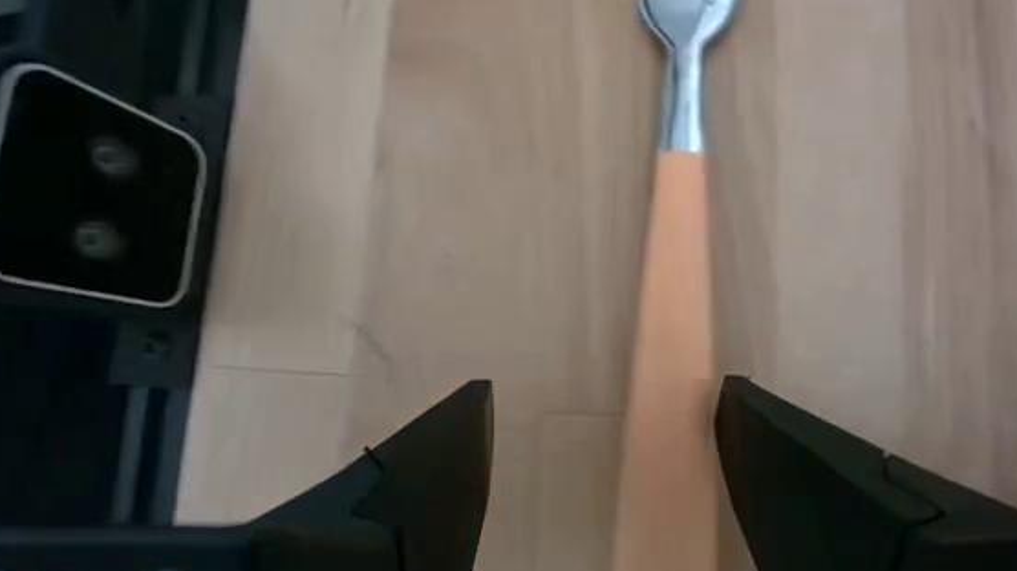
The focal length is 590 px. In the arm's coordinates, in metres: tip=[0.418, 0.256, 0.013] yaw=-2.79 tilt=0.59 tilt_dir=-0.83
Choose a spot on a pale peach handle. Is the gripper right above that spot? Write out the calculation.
Pale peach handle: pixel (666, 500)
Going straight down, the gripper lands at: (613, 400)
Error right in the image ≈ 0.010 m
Error up in the image ≈ -0.019 m
Image right, in the arm's axes = (cos(yaw), sin(yaw)) = (cos(-2.79), sin(-2.79)) = (-0.939, -0.344)
Image up, in the arm's axes = (-sin(yaw), cos(yaw)) = (0.344, -0.939)
Move = error right · image right + error up · image up = 0.010 · (-0.939, -0.344) + (-0.019) · (0.344, -0.939) = (-0.016, 0.014) m
Goal = tip + move = (0.418, 0.256) + (-0.016, 0.014) = (0.402, 0.270) m
Length of the move = √((-0.016)² + 0.014²) = 0.021 m
Lined up (within 0.02 m)? 0.021 ≥ 0.02, so no
